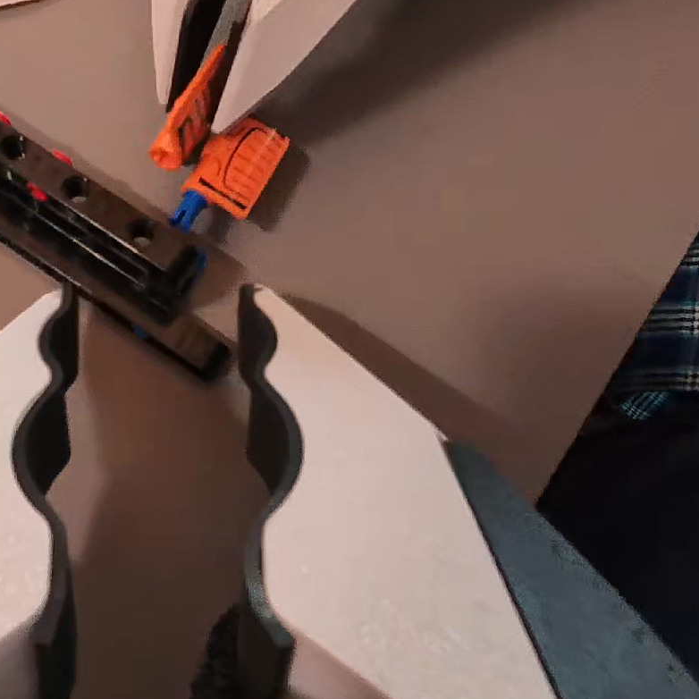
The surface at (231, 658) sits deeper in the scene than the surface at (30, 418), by 5.4 cm.
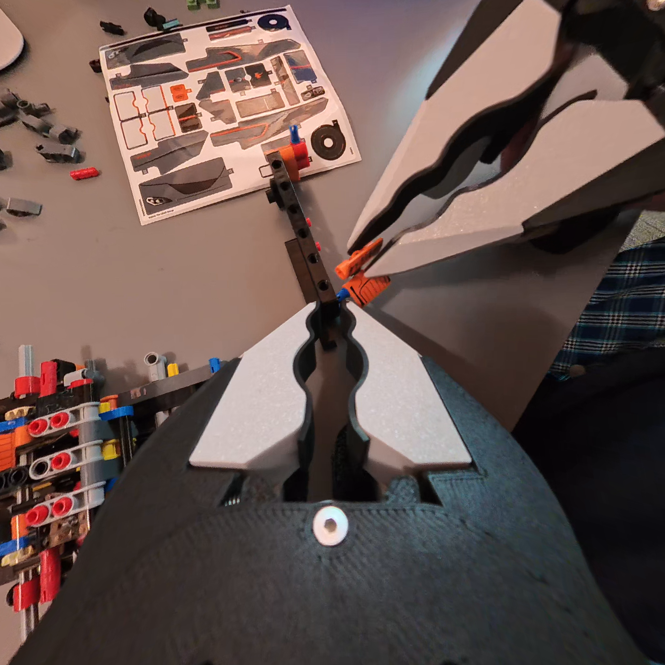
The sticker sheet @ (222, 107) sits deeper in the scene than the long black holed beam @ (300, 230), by 4.5 cm.
